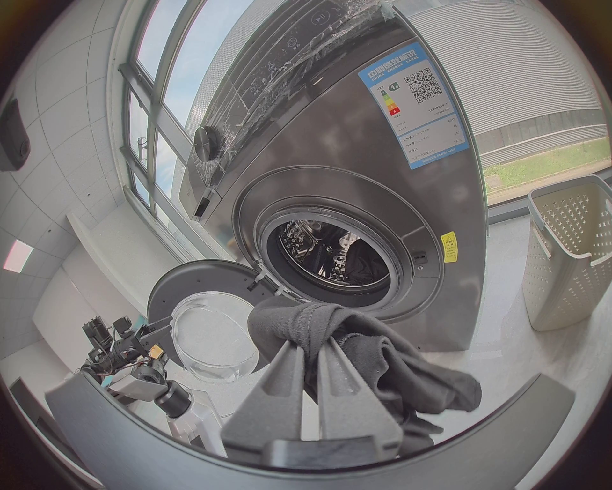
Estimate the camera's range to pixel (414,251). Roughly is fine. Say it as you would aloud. twenty-two centimetres
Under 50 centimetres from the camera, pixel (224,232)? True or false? true
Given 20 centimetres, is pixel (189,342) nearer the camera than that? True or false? false
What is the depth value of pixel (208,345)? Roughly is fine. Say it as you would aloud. forty centimetres
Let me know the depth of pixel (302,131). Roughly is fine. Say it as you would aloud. seventeen centimetres
